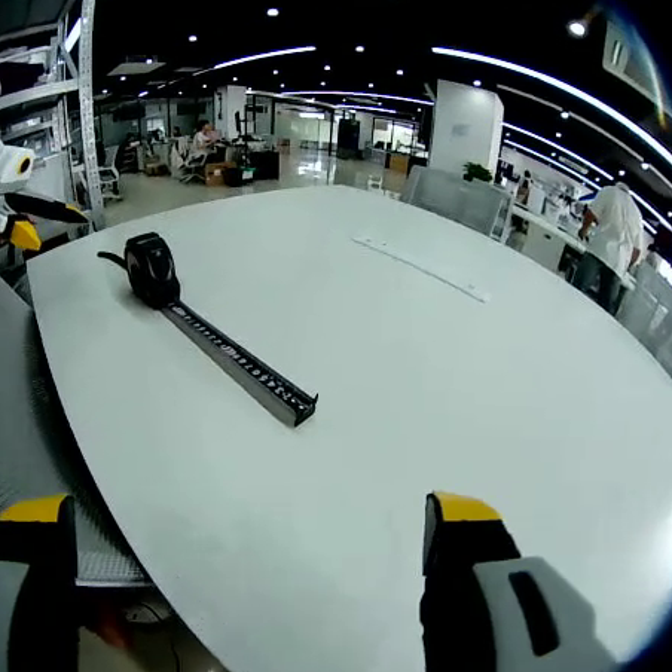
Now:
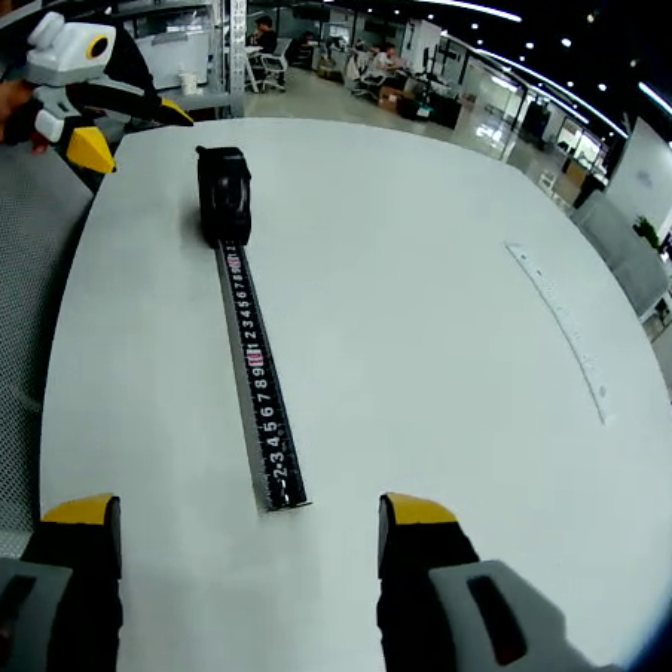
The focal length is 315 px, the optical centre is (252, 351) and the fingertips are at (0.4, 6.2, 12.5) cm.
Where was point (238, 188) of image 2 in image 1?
[166, 257]
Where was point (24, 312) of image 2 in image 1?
[17, 390]
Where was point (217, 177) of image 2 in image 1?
[150, 251]
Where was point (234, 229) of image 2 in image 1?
[171, 290]
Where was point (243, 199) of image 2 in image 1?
[170, 267]
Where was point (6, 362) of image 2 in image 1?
[23, 430]
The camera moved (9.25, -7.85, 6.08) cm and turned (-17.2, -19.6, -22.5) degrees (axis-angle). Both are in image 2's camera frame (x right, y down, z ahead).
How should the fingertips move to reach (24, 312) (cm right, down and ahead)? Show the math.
Match in image 1: (17, 390)
Lens distortion: significant, but it mostly cancels in the depth
Without the rotation = (17, 390) rotated by (17.2, 19.6, 22.5) degrees = (167, 235)
Parallax in x = 167 − 24 = 143 px
Pixels from centre = 167 − 252 = -85 px
Depth = (focal length × move right − pixels from centre × move ahead) / parallax = (315 × 9.25 − (-85) × 6.08) / 143 = (2913.75 − (-516.8)) / 143 = 3430.55 / 143 = 24.0 cm
Right of the camera ≈ -21.7 cm
Down from the camera ≈ -3.7 cm
From the fingertips = (right, down, depth) − fingertips = (-21.7, -3.7, 24.0) − (0.4, 6.2, 12.5) = (-22.1, -9.9, 11.5) cm
Between the fingers? no
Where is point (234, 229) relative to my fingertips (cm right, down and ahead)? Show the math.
Match in image 1: (171, 290)
Lens distortion: small
Without the rotation = (171, 290) rotated by (17.2, 19.6, 22.5) degrees = (328, 178)
Parallax in x = 328 − 234 = 94 px
Pixels from centre = 328 − 252 = 76 px
Depth = (focal length × move right − pixels from centre × move ahead) / parallax = (315 × 9.25 − 76 × 6.08) / 94 = (2913.75 − 462.08) / 94 = 2451.67 / 94 = 26.1 cm
Right of the camera ≈ -1.6 cm
Down from the camera ≈ -10.7 cm
From the fingertips = (right, down, depth) − fingertips = (-1.6, -10.7, 26.1) − (0.4, 6.2, 12.5) = (-2.0, -16.9, 13.6) cm
Between the fingers? no
